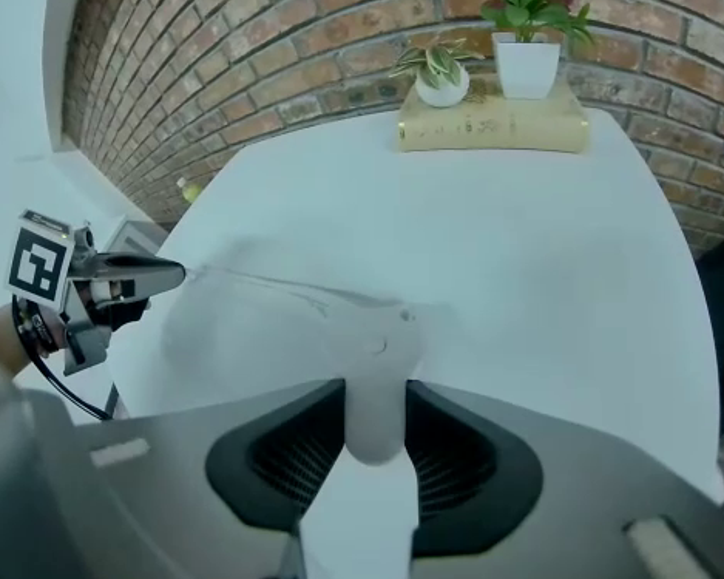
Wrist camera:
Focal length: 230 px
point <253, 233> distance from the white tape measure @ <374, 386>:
27 cm
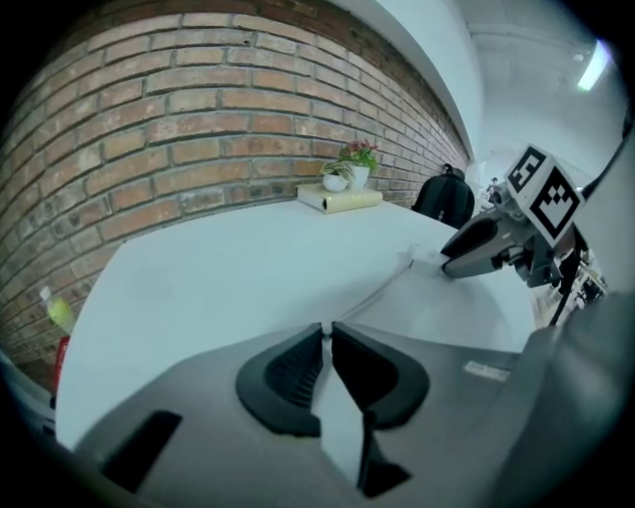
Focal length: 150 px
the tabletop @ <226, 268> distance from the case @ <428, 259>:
28 cm
